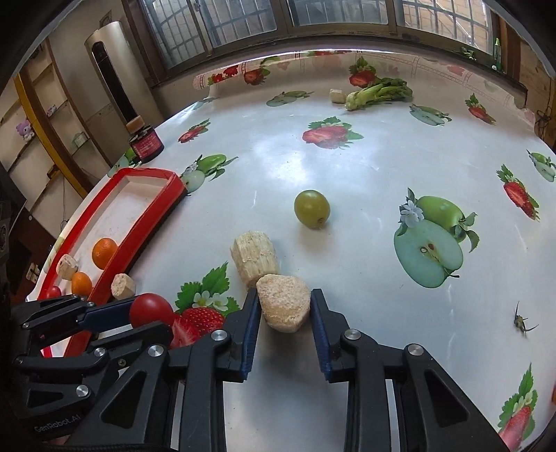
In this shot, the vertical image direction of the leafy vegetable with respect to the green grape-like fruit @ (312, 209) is up.
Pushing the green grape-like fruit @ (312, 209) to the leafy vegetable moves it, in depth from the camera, farther
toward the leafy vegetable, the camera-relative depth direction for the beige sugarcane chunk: farther
